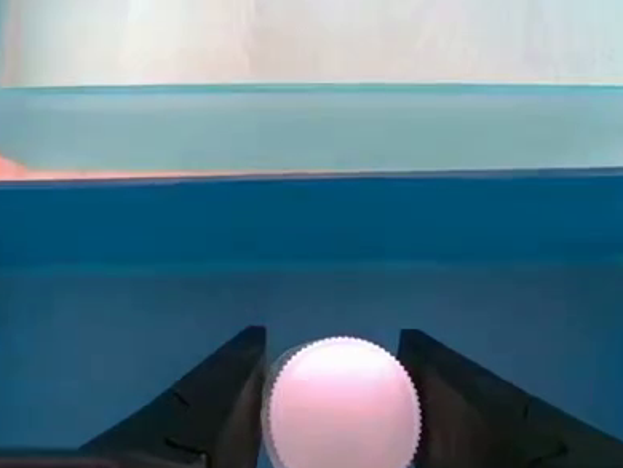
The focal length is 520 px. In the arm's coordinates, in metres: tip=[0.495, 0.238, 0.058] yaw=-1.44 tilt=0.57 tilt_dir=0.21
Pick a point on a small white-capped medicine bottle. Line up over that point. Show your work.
Small white-capped medicine bottle: at (342, 419)
Where the gripper would land: (335, 354)
Gap right in the picture ~ 0.001 m
Gap up in the picture ~ -0.011 m
Picture right, in the arm's axes = (cos(yaw), sin(yaw)) = (cos(-1.44), sin(-1.44)) = (0.130, -0.991)
Picture up, in the arm's axes = (-sin(yaw), cos(yaw)) = (0.991, 0.130)
Move = gap right * picture right + gap up * picture up = 0.001 * (0.130, -0.991) + (-0.011) * (0.991, 0.130) = (-0.011, -0.002) m
Goal = tip + move = (0.495, 0.238) + (-0.011, -0.002) = (0.484, 0.236) m
Length of the move = sqrt((-0.011)**2 + (-0.002)**2) = 0.011 m
Lined up before the move (within 0.02 m)? 0.011 < 0.02, so yes
